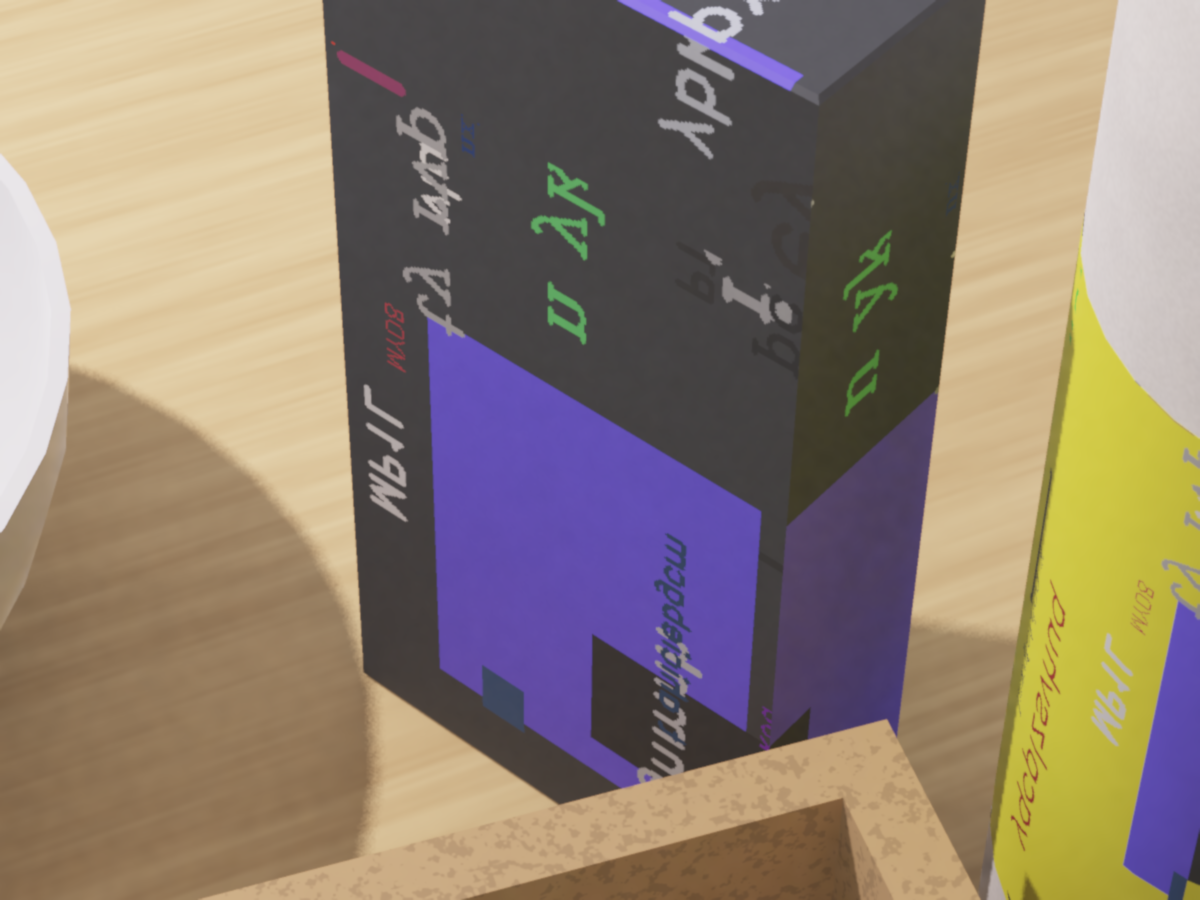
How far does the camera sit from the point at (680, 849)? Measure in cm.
44.1 centimeters
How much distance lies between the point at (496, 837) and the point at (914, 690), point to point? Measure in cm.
13.6 centimeters
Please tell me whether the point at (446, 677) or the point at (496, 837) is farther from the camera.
the point at (446, 677)
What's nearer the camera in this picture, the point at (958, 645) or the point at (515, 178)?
the point at (515, 178)
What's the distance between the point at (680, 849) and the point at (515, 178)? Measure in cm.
9.4 centimeters
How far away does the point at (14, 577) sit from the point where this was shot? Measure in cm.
49.2 centimeters
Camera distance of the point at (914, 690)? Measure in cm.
55.7 centimeters
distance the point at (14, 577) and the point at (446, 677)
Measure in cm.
8.1 centimeters
